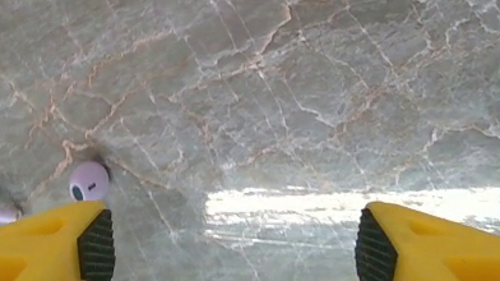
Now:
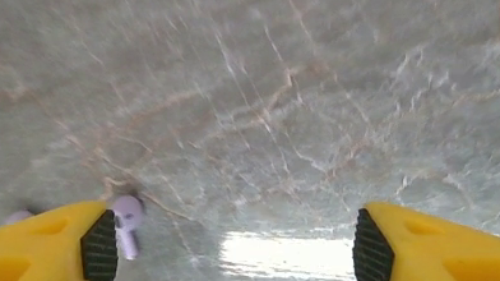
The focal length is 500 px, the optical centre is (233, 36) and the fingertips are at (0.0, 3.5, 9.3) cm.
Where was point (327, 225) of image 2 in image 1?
[335, 191]
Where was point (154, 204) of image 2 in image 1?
[123, 170]
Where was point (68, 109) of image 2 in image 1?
[13, 59]
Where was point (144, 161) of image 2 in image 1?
[110, 120]
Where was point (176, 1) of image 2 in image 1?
out of view
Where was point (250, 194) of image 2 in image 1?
[240, 156]
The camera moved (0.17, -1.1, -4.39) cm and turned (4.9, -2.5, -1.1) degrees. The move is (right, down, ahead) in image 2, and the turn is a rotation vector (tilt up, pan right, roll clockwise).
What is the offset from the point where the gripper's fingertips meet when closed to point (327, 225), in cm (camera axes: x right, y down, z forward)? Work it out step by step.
In image 1: (335, 191)
Lens distortion: small
With the camera's turn undone = (335, 191) rotated by (-4.9, 2.5, 1.1) degrees = (358, 243)
Shift in x = 358 - 327 = 31 px
Pixels from centre = 358 - 233 = 125 px
Depth = (focal length * move right - pixels from centre * move ahead) / shift = (500 * 0.17 - 125 * (-4.39)) / 31 = (85 - (-548.75)) / 31 = 633.75 / 31 = 20.4 cm
Right of the camera = (x - centre x) * depth / focal length = (327 - 233) * 20.4 / 500 = 3.8 cm
Down from the camera = (y - centre y) * depth / focal length = (225 - 36) * 20.4 / 500 = 7.7 cm
Offset = (right, down, depth) - fingertips = (3.8, 7.7, 20.4) - (0.0, 3.5, 9.3) = (3.8, 4.2, 11.1) cm
Is that point where the fingertips would close? no
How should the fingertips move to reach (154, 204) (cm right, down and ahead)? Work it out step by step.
In image 1: (123, 170)
Lens distortion: small
With the camera's turn undone = (123, 170) rotated by (-4.9, 2.5, 1.1) degrees = (140, 214)
Shift in x = 140 - 154 = -14 px
Pixels from centre = 140 - 233 = -93 px
Depth = (focal length * move right - pixels from centre * move ahead) / shift = (500 * 0.17 - (-93) * (-4.39)) / (-14) = (85 - 408.27) / (-14) = -323.27 / (-14) = 23.1 cm
Right of the camera = (x - centre x) * depth / focal length = (154 - 233) * 23.1 / 500 = -3.6 cm
Down from the camera = (y - centre y) * depth / focal length = (204 - 36) * 23.1 / 500 = 7.8 cm
Offset = (right, down, depth) - fingertips = (-3.6, 7.8, 23.1) - (0.0, 3.5, 9.3) = (-3.6, 4.3, 13.8) cm
Is that point where the fingertips would close? no
